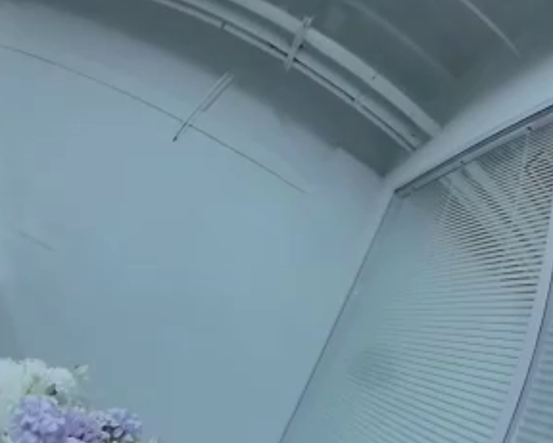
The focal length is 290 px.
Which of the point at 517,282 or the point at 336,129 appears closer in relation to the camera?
the point at 517,282

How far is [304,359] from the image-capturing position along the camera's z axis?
1.388 m

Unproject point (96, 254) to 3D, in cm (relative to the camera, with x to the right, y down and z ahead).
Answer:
(-91.1, 11.5, 139.7)

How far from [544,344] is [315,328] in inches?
44.88

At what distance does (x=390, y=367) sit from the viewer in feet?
2.831

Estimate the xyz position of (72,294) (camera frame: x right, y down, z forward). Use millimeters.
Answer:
(-1033, 293, 1301)

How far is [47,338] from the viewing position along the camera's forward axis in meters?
1.197

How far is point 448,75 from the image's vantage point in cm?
176.5

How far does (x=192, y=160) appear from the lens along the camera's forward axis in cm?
168.3

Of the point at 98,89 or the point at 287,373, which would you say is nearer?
the point at 287,373

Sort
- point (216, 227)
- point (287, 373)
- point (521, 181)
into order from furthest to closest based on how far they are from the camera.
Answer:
point (216, 227), point (287, 373), point (521, 181)

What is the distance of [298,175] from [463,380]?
1.431m

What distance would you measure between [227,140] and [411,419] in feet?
5.474

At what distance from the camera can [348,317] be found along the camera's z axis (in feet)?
4.493

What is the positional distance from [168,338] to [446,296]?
4.141 ft

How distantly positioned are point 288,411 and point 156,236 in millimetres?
1149

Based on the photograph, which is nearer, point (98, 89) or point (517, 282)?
point (517, 282)

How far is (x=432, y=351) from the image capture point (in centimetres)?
73.9

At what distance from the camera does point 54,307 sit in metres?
1.259

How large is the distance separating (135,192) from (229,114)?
28.39 inches

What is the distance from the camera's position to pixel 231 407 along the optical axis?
1249 mm

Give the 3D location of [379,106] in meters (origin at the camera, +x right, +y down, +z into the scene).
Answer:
(0.601, -0.733, 1.778)

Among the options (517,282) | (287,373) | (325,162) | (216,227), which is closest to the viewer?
(517,282)
